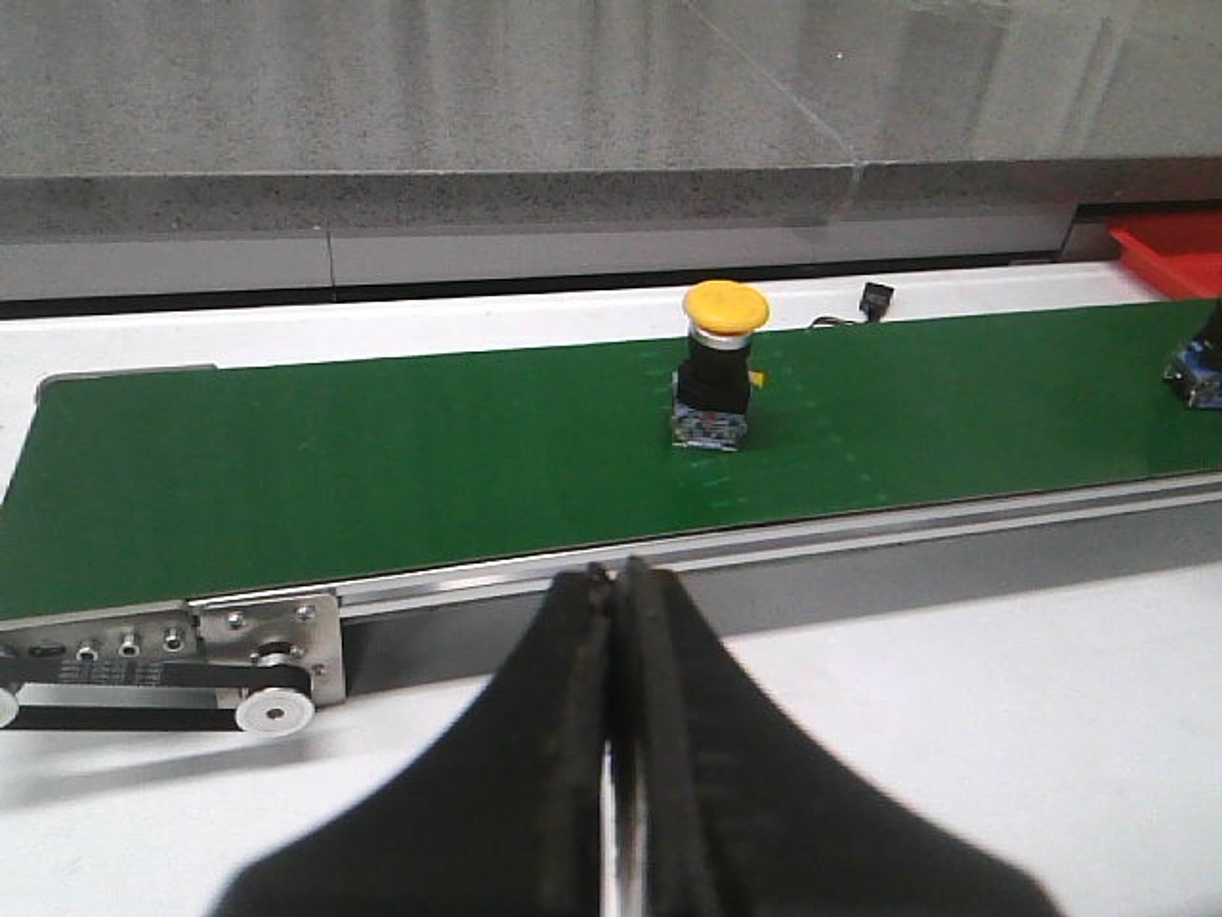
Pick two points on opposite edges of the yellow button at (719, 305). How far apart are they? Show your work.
Actual span ≈ 3.8 cm
Edge pixels: (684, 301), (769, 313)
Span in pixels = sqrt((769 - 684)^2 + (313 - 301)^2) = 86 px
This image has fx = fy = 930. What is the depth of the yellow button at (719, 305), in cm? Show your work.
Distance = focal length * actual span / span in pixels = 930 * 3.8 / 86 = 41.1 cm
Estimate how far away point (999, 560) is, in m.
0.50
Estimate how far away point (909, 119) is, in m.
0.76
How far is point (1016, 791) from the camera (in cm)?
39.2
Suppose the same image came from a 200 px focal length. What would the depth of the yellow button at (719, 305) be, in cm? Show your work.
Distance = focal length * actual span / span in pixels = 200 * 3.8 / 86 = 8.8 cm
